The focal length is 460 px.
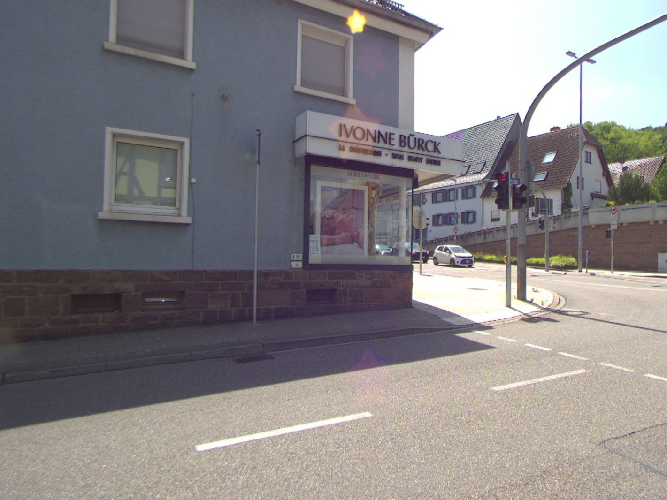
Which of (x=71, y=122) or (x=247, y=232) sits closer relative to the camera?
(x=71, y=122)

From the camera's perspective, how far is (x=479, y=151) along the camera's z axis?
5463 centimetres

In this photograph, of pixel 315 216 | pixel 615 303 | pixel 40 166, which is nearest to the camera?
pixel 40 166

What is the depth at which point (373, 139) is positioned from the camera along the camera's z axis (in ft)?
31.5

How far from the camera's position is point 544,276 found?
21.0 m

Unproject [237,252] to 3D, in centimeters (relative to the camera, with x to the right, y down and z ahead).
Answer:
(-180, 4, 901)

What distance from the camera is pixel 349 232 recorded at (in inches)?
421

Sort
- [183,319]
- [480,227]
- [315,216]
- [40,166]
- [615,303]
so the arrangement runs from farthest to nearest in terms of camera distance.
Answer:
[480,227] → [615,303] → [315,216] → [183,319] → [40,166]

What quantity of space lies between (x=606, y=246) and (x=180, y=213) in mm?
34940

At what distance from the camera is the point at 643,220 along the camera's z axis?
1239 inches

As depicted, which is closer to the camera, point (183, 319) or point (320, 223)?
point (183, 319)

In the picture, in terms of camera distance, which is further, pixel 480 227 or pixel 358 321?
pixel 480 227

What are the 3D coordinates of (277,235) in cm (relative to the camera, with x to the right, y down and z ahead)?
(-109, -28, 935)

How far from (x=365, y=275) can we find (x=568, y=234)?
3300 cm

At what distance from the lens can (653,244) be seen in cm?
3095

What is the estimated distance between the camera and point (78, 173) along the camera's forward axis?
7.86m

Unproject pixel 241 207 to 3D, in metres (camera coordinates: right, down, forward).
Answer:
(-1.73, -0.78, 9.04)

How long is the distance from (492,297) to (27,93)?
10571 millimetres

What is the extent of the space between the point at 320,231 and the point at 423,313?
9.33ft

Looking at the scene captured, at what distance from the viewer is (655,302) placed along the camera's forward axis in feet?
37.0

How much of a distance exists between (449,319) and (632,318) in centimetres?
372

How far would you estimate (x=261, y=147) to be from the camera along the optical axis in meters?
9.24

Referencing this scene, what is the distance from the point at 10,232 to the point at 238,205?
344 centimetres
